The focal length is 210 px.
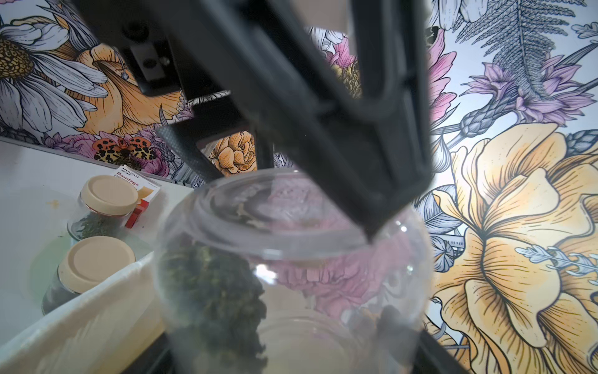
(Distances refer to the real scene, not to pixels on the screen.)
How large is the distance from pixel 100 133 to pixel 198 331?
0.705 m

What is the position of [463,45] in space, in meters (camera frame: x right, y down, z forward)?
(0.294, -0.242, 0.361)

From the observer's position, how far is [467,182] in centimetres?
32.6

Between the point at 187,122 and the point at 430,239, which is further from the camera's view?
the point at 430,239

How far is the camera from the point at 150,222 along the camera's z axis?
1.749 feet

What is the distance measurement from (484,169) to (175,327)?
0.421m

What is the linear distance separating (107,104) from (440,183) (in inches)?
29.73

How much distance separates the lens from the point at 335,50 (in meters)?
0.509

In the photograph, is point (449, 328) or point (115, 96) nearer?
point (449, 328)

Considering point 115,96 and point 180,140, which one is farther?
point 115,96

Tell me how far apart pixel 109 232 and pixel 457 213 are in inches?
25.35

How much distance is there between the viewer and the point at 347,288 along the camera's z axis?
0.210 ft

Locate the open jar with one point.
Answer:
[291,259]

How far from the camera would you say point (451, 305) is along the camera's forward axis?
31.2 cm

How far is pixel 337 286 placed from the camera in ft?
0.209

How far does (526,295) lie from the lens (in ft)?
0.899

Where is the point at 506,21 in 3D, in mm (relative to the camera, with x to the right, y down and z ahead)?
(339, -258, 334)

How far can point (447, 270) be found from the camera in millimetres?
322
